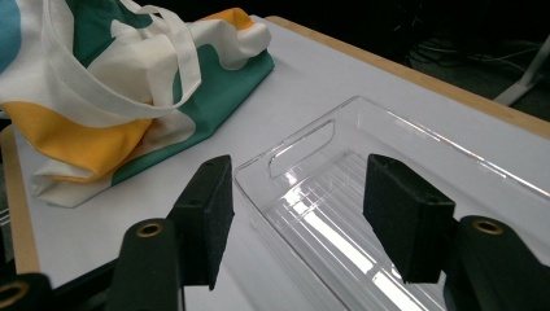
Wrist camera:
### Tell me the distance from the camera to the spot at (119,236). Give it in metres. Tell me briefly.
Approximately 0.290 meters.

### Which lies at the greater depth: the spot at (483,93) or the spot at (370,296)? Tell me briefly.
The spot at (483,93) is farther.

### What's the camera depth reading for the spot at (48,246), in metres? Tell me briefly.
It's roughly 0.288 meters from the lens.

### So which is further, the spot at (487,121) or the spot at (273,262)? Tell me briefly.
The spot at (487,121) is further.

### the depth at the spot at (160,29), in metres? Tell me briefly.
0.359 meters or so.

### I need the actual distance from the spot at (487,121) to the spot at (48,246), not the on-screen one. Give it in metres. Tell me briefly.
Roughly 0.532 meters in a straight line.

